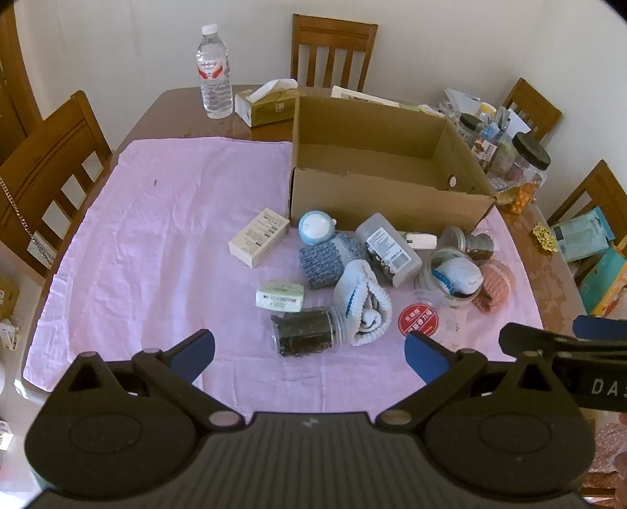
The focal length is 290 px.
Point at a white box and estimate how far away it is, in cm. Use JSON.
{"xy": [259, 243], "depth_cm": 35.8}
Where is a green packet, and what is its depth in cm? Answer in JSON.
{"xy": [280, 296], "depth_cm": 28.4}
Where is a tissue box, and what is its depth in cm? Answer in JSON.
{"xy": [270, 104], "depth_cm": 52.4}
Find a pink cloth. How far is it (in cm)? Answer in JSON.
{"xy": [157, 235], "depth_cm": 37.3}
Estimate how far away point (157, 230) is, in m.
0.377
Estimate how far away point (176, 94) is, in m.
0.636
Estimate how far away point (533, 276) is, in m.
0.410
